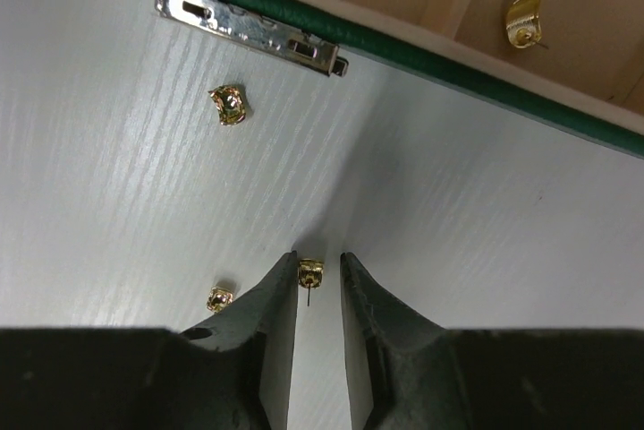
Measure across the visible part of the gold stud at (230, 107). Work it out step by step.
Actual span: about 1.2 cm
Edges: (222, 86), (236, 122)
Span in pixels = sqrt((236 - 222)^2 + (122 - 86)^2) = 39 px
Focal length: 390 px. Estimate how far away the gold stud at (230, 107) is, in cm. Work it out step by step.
Depth = focal length * actual span / span in pixels = 390 * 1.2 / 39 = 12.0 cm
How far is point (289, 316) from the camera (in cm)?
10.8
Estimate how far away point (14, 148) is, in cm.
13.6
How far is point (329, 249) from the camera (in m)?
0.149
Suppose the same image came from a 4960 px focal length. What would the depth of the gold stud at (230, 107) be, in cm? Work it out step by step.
Depth = focal length * actual span / span in pixels = 4960 * 1.2 / 39 = 152.6 cm
